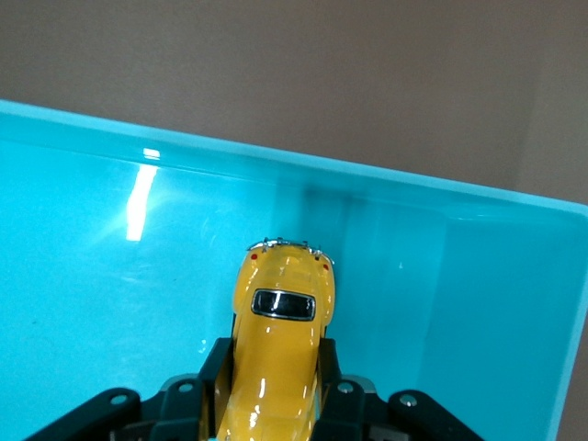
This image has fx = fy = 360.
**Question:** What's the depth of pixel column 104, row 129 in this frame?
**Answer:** 112 millimetres or so.

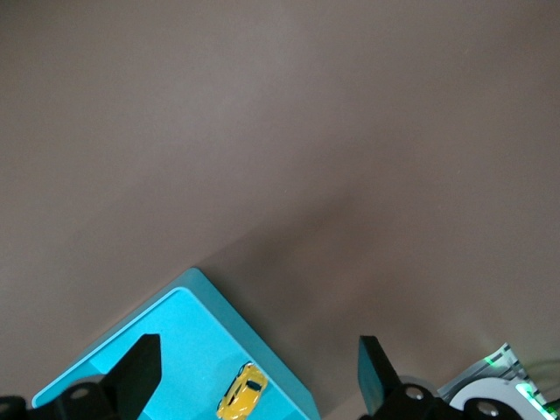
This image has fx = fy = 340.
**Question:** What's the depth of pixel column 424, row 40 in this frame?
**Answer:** 471 millimetres or so.

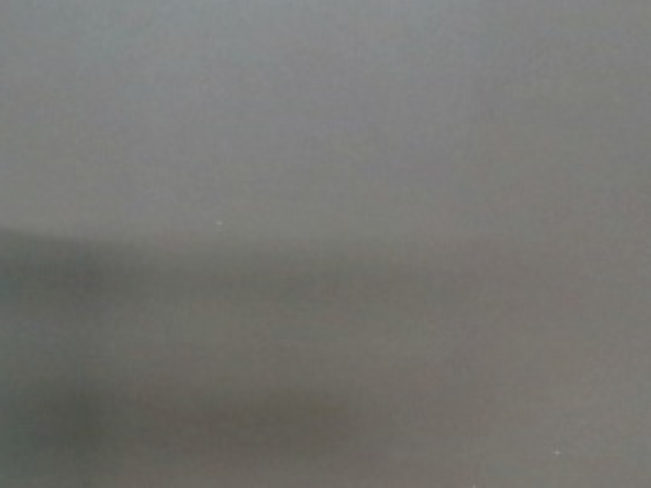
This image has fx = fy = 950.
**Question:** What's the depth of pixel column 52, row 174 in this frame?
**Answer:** 549 millimetres or so.

